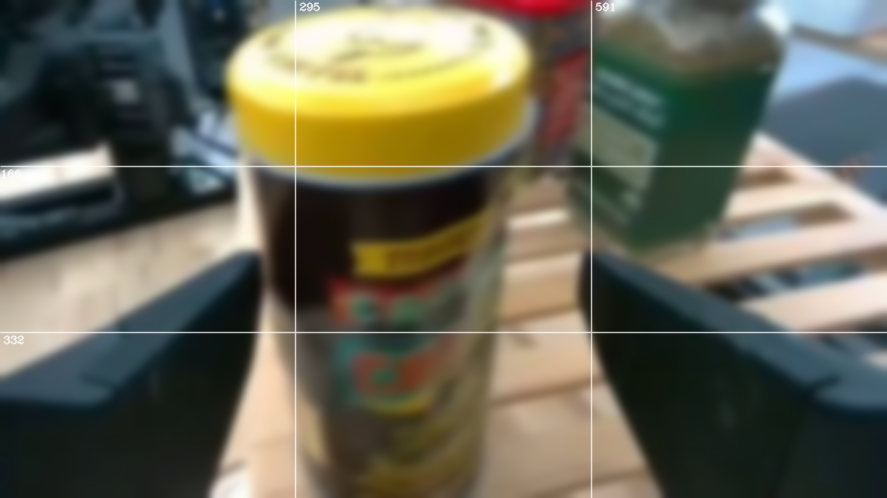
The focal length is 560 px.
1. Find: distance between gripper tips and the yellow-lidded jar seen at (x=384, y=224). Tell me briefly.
Around 2.9 cm, I'd say.
